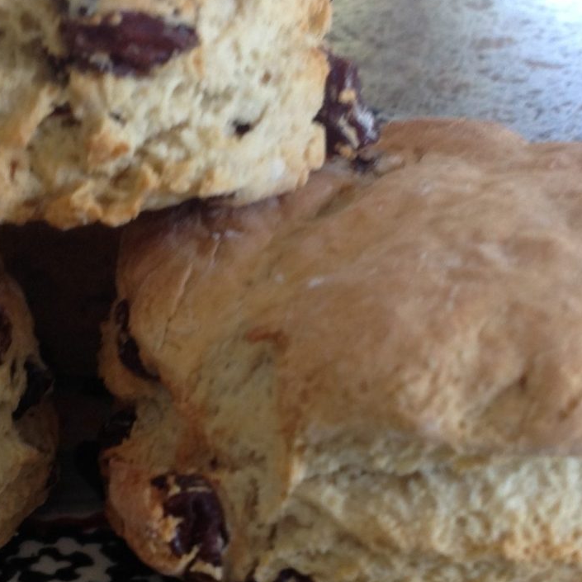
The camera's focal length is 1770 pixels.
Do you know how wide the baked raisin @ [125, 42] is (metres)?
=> 0.007
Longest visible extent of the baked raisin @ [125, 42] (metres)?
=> 0.014
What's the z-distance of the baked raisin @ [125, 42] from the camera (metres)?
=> 0.182
